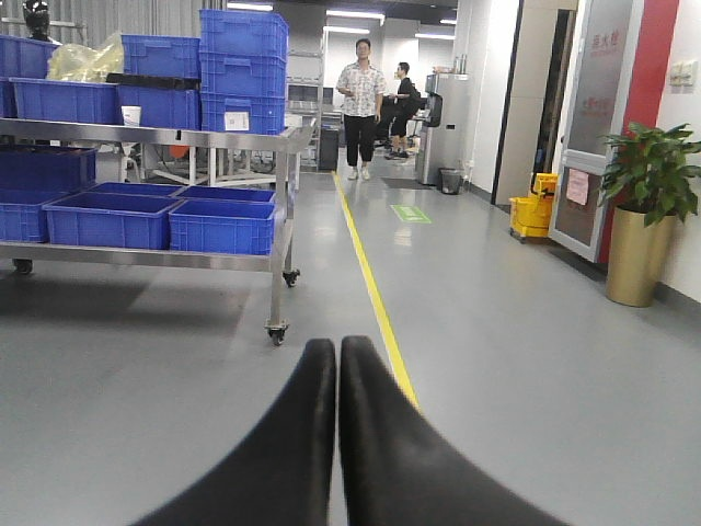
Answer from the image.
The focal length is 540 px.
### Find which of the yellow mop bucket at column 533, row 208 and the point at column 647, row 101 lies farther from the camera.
The yellow mop bucket at column 533, row 208.

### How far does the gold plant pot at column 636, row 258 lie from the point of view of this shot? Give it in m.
2.98 metres.

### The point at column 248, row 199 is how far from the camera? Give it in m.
2.63 metres.

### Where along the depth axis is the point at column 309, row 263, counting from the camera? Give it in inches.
132 inches.

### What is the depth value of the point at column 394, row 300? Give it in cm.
285 centimetres.

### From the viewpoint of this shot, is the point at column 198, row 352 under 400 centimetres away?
Yes.

